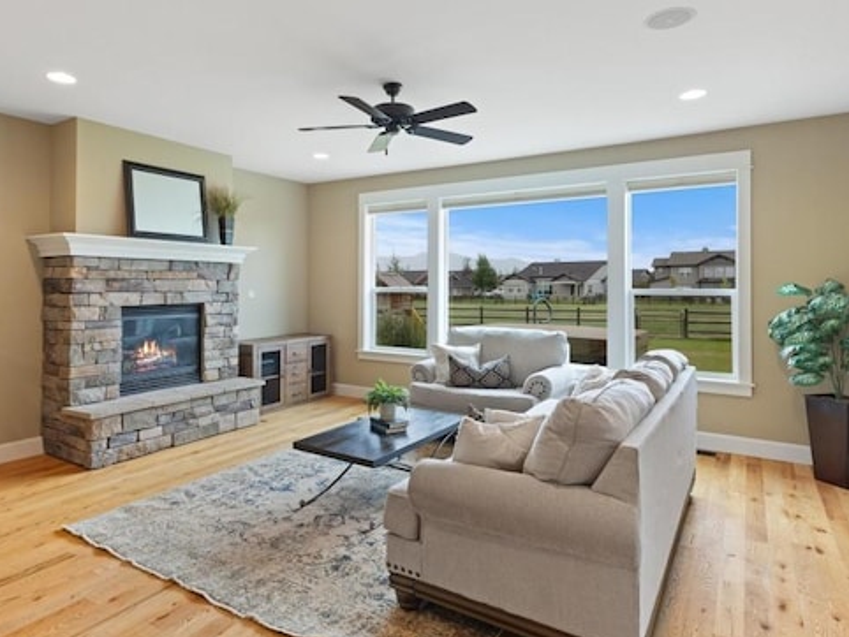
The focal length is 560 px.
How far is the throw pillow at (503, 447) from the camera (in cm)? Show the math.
Opposite edges: (454, 444), (532, 444)
Real size ≈ 31.3 cm
Size in the image = 532 - 454 = 78 px
Depth = focal length × real size / size in the image = 560 × 31.3 / 78 = 224.7 cm
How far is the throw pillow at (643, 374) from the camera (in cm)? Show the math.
Opposite edges: (620, 369), (667, 393)
Real size ≈ 25.9 cm
Size in the image = √((667 - 620)² + (393 - 369)²) = 53 px
Depth = focal length × real size / size in the image = 560 × 25.9 / 53 = 273.7 cm
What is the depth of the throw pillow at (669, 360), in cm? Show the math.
Opposite edges: (646, 351), (684, 370)
Real size ≈ 25.2 cm
Size in the image = √((684 - 646)² + (370 - 351)²) = 42 px
Depth = focal length × real size / size in the image = 560 × 25.2 / 42 = 336.0 cm
